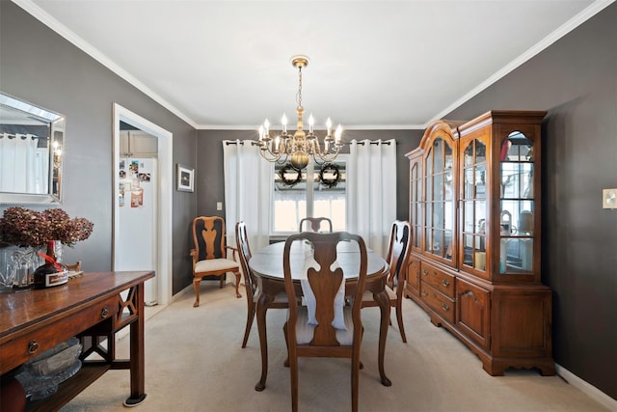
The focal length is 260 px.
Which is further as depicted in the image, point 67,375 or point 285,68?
point 285,68

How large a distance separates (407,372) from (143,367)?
1794 millimetres

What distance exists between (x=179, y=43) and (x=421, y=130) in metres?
3.46

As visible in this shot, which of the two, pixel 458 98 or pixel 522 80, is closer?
pixel 522 80

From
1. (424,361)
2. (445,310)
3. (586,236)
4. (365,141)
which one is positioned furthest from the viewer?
(365,141)

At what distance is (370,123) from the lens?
402 centimetres

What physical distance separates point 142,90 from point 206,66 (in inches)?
37.2

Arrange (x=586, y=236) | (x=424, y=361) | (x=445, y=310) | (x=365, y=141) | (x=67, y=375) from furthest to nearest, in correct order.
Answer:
(x=365, y=141) > (x=445, y=310) > (x=424, y=361) > (x=586, y=236) > (x=67, y=375)

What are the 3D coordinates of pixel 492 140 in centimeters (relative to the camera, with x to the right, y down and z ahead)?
(139, -49, 197)

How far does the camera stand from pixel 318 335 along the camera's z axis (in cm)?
151

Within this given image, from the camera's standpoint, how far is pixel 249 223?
13.3 ft

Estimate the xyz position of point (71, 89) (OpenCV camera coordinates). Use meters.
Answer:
(-1.75, -0.86, 1.93)

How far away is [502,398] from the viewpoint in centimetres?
167

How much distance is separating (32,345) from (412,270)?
10.6ft

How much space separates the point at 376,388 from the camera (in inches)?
68.5

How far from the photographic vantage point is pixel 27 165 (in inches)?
62.2

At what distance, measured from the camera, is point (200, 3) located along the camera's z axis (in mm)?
1597

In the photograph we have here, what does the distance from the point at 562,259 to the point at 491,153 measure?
884 mm

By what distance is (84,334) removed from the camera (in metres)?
1.56

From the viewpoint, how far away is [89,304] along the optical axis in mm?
1263

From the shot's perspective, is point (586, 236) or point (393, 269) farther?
point (393, 269)

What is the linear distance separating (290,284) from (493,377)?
166cm

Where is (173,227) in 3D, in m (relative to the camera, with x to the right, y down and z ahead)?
(-1.75, 0.27, 3.39)
